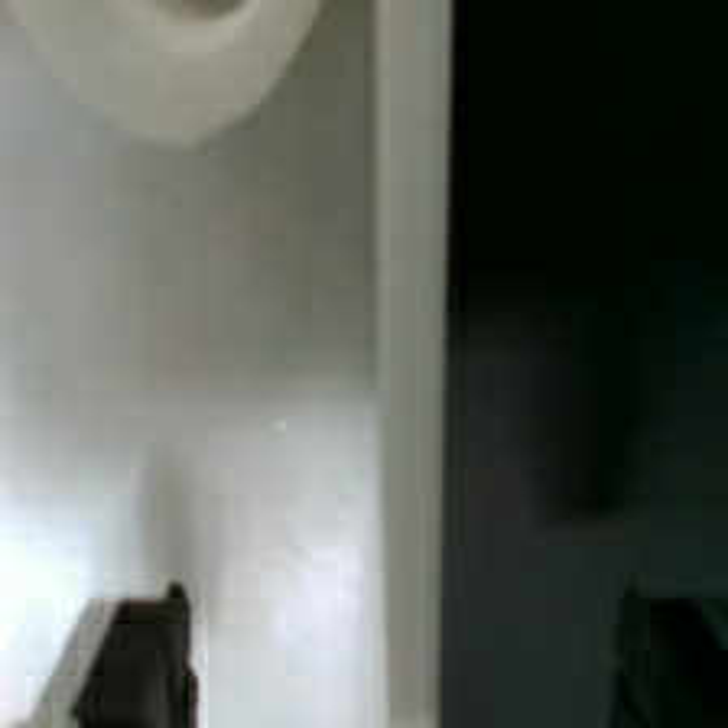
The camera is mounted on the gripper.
Report the point-to-point distance between the surface at x=73, y=297 and the surface at x=261, y=193. Use inches. Reply in plain English.
Answer: It comes to 1.3 inches.
Check: the surface at x=73, y=297 nearer than 5 inches to camera? Yes or no?
Answer: Yes.
How far away from the viewer does the surface at x=157, y=469 sit? Use inches. Reply in plain English.
Answer: Maybe 3.6 inches.
If I drew a straight line from the surface at x=89, y=290 to the surface at x=121, y=414, how long would it be? Use inches. Reply in plain English.
Answer: It comes to 0.5 inches.
